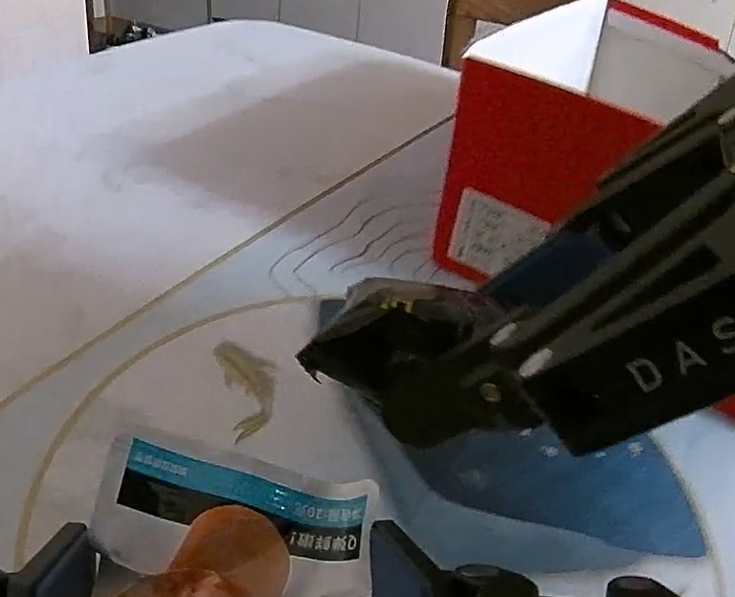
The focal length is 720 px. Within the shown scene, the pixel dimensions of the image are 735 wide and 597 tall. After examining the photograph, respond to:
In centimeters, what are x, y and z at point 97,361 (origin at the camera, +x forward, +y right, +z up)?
(28.3, -11.0, -2.5)

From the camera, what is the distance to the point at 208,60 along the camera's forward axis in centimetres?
57.8

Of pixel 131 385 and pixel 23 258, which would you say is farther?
pixel 23 258

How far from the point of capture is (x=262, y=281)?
341 millimetres

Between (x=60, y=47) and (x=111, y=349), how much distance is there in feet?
3.76

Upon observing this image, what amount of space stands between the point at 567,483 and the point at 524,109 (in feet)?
0.50

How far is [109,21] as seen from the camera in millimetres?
2790

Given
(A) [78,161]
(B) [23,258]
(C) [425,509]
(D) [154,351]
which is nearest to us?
(C) [425,509]

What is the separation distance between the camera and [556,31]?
0.44m

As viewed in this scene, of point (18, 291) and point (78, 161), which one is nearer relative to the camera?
point (18, 291)

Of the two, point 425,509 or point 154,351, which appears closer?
point 425,509

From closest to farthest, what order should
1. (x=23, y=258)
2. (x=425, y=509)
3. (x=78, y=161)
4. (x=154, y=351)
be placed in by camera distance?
1. (x=425, y=509)
2. (x=154, y=351)
3. (x=23, y=258)
4. (x=78, y=161)

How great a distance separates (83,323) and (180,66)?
1.081ft

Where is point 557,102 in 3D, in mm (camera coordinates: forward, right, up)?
(292, 81, 82)

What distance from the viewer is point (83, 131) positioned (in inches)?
17.72

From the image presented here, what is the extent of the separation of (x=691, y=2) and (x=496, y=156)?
183.0 cm

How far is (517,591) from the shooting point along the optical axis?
96mm

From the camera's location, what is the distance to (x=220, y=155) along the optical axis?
0.44 metres

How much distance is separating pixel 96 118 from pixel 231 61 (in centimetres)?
15.0

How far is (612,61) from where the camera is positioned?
21.19 inches

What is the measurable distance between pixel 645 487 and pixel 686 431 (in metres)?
0.05

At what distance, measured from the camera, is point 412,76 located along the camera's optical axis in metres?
0.61

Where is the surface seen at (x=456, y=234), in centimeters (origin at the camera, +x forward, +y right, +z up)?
(35.1, 4.3, 3.1)
